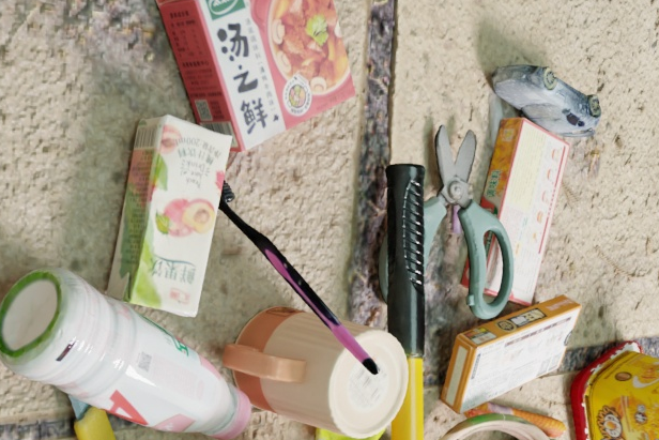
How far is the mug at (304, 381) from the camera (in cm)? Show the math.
Edges: (224, 349), (406, 394)
Actual span ≈ 13.4 cm
Span in the image = √((406 - 224)² + (394 - 349)²) = 187 px
Focal length ≈ 980 px
Depth = focal length × actual span / span in the image = 980 × 13.4 / 187 = 70.2 cm
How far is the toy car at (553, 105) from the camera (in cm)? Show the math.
Edges: (497, 69), (596, 129)
Actual span ≈ 10.2 cm
Span in the image = √((596 - 497)² + (129 - 69)²) = 116 px
Depth = focal length × actual span / span in the image = 980 × 10.2 / 116 = 86.2 cm
